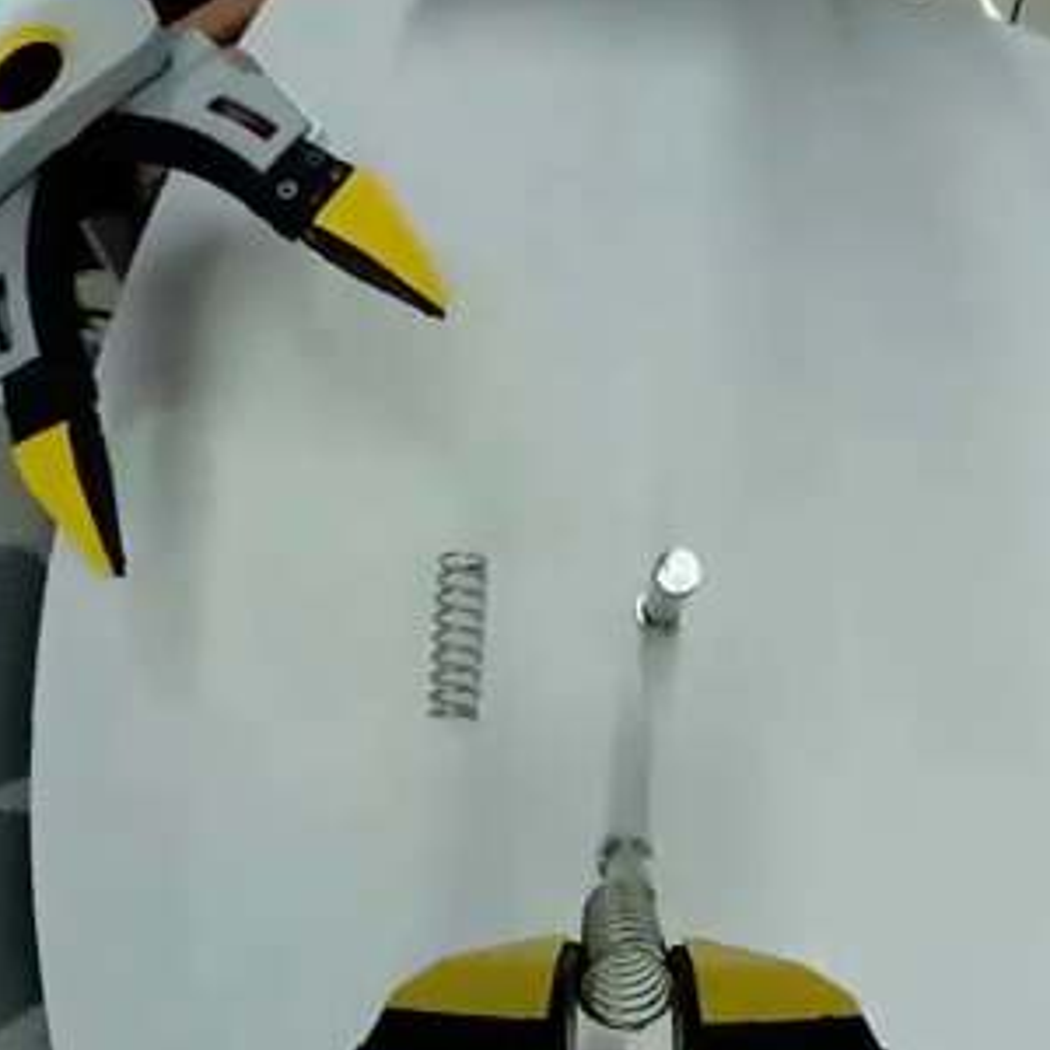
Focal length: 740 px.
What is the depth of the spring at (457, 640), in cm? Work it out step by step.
Actual size: about 5.5 cm
Edges: (453, 719), (462, 551)
Size in pixels = sqrt((462 - 453)^2 + (719 - 551)^2) = 168 px
Depth = focal length * actual size / size in pixels = 740 * 5.5 / 168 = 24.2 cm
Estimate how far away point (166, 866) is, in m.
0.222
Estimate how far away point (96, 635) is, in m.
0.236
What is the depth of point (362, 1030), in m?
0.214
